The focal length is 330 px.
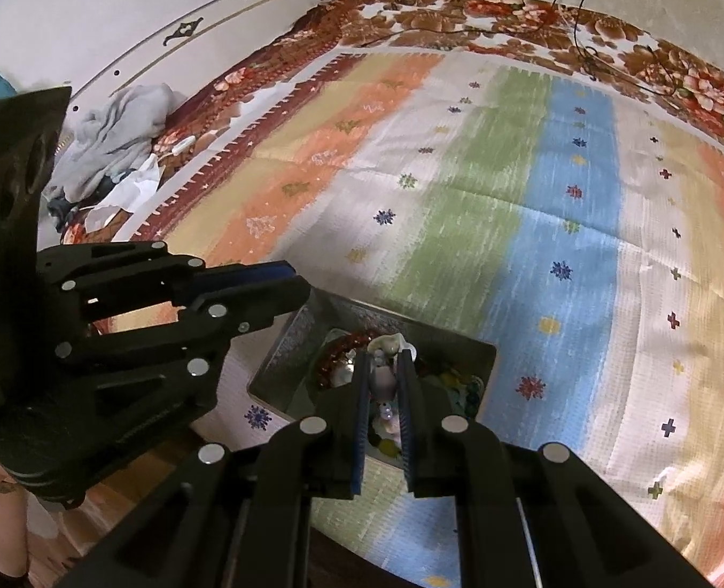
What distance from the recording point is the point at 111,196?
1.399 ft

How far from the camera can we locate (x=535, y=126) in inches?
14.94

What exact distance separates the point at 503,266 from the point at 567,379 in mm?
122

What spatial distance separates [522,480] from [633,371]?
0.793ft

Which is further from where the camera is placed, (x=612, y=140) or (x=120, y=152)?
(x=120, y=152)

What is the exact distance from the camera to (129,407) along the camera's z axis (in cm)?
7.3

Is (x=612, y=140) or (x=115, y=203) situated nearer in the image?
(x=612, y=140)

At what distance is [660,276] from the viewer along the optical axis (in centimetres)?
23.6

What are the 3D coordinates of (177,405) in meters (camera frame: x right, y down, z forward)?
(-0.054, 0.032, 0.081)

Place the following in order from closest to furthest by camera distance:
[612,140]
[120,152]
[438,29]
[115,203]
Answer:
[612,140]
[115,203]
[120,152]
[438,29]

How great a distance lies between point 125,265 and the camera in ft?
0.410

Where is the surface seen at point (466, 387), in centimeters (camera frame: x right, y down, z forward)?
(7.9, 7.3, 23.6)

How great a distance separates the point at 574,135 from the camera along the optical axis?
0.358 metres

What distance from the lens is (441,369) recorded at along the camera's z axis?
244 mm

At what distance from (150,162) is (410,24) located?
2.403 ft

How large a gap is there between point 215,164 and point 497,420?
1.757 feet

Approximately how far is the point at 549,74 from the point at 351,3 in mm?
753

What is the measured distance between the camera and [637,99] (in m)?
0.389

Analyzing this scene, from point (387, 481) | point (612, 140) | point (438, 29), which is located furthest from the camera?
point (438, 29)

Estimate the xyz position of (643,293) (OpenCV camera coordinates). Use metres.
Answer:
(0.275, 0.002, 0.235)

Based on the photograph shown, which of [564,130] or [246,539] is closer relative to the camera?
[246,539]

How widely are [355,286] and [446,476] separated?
25.2 cm

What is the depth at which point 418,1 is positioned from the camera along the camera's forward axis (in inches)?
27.98
